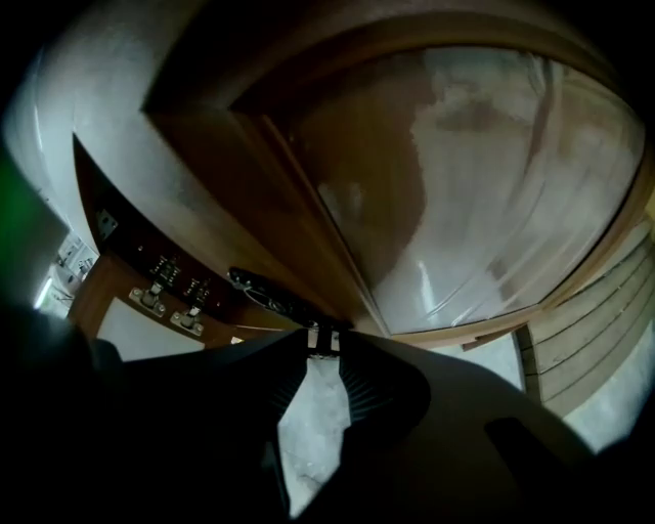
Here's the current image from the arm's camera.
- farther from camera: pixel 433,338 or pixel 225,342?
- Pixel 225,342.
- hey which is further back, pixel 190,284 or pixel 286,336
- Pixel 190,284.
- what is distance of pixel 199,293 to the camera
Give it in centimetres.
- About 24.0 cm.
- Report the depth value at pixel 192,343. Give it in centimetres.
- About 20.5 cm.
